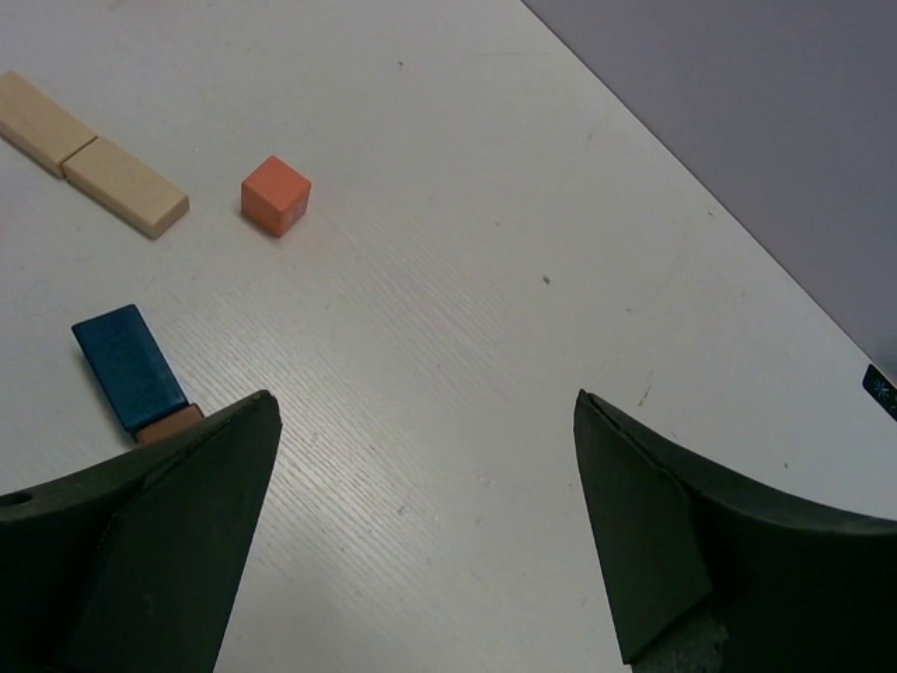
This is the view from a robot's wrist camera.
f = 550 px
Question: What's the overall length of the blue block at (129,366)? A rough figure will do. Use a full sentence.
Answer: The overall length of the blue block at (129,366) works out to 59 mm.

